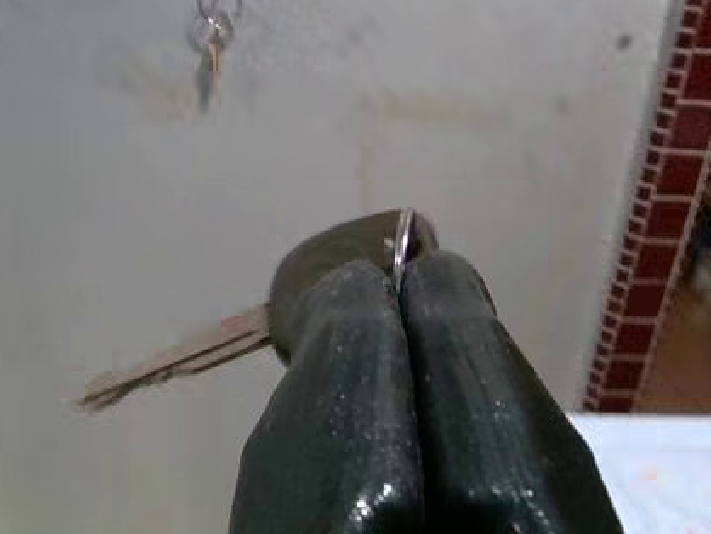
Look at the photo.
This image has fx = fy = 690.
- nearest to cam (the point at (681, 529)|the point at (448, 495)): the point at (448, 495)
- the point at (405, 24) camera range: 68.6 centimeters
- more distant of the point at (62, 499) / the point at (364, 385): the point at (62, 499)
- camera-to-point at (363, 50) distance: 69.5 centimeters
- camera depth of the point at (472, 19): 68.5 centimeters
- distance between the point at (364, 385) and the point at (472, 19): 68.3 centimeters
